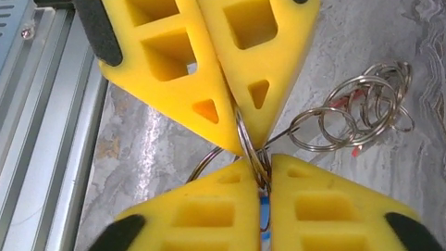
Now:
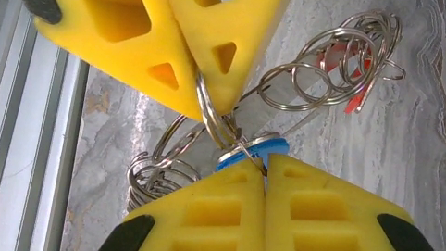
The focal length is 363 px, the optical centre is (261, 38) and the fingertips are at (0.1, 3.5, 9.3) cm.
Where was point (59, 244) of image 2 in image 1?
out of view
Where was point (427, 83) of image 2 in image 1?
[431, 128]
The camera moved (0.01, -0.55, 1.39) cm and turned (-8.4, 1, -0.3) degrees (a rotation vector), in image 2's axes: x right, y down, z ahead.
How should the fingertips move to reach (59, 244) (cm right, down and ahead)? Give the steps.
Same point in image 1: out of view, so can't triangulate
Estimated depth ≈ 22.5 cm
Right of the camera ≈ -12.7 cm
Down from the camera ≈ 12.9 cm
Offset = (right, down, depth) - fingertips = (-12.7, 12.9, 22.5) - (0.1, 3.5, 9.3) = (-12.8, 9.4, 13.2) cm
If I closed now, would that point be between the fingertips? no
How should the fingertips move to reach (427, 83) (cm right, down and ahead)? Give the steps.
Same point in image 1: (431, 128)
Lens distortion: small
Without the rotation = (431, 128) rotated by (8.4, -1, 0.3) degrees = (419, 73)
Disparity in y = 73 - 83 = -10 px
Pixels from centre = 73 - 38 = 35 px
Depth = (focal length * move down - pixels from centre * move ahead) / disparity = (363 * (-0.55) - 35 * 1.39) / (-10) = (-199.65 - 48.65) / (-10) = -248.3 / (-10) = 24.8 cm
Right of the camera = (x - centre x) * depth / focal length = (427 - 261) * 24.8 / 363 = 11.3 cm
Down from the camera = (y - centre y) * depth / focal length = (83 - 38) * 24.8 / 363 = 3.1 cm
Offset = (right, down, depth) - fingertips = (11.3, 3.1, 24.8) - (0.1, 3.5, 9.3) = (11.2, -0.4, 15.5) cm
If I closed now, would that point be between the fingertips? no
